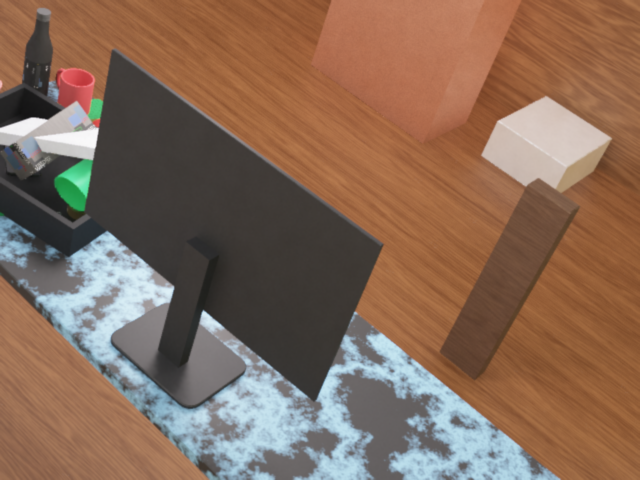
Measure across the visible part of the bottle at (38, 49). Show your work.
Actual size ~ 18.9 cm
Endpoints: (34, 88), (44, 8)
Apparent size = sqrt((44 - 34)**2 + (88 - 8)**2) = 81 px
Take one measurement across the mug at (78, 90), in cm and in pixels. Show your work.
Actual size ~ 7.6 cm
Endpoints: (58, 87), (91, 93)
Apparent size = sqrt((91 - 58)**2 + (93 - 87)**2) = 34 px
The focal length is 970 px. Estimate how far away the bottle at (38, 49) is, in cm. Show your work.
Distance = focal length * actual size / apparent size = 970 * 18.9 / 81 = 226.3 cm
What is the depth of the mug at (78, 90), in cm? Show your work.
Distance = focal length * actual size / apparent size = 970 * 7.6 / 34 = 216.8 cm
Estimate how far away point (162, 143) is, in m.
1.61
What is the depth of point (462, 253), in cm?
385.9
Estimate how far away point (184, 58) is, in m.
4.38
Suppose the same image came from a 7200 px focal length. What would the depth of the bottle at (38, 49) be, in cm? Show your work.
Distance = focal length * actual size / apparent size = 7200 * 18.9 / 81 = 1680.0 cm
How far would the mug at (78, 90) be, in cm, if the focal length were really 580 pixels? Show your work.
Distance = focal length * actual size / apparent size = 580 * 7.6 / 34 = 129.6 cm
